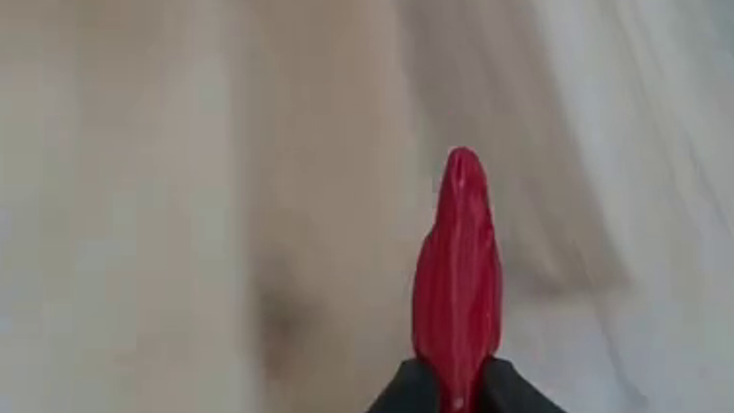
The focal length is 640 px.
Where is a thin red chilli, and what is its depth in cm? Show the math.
Location: (458, 267)
Edge pixels: (417, 356), (491, 356)
Apparent size = 491 - 417 = 74 px
True size ≈ 1.2 cm
Depth = focal length · true size / apparent size = 640 · 1.2 / 74 = 10.4 cm
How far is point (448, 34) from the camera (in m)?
0.157
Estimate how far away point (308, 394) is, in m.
0.135
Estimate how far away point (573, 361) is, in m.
0.133
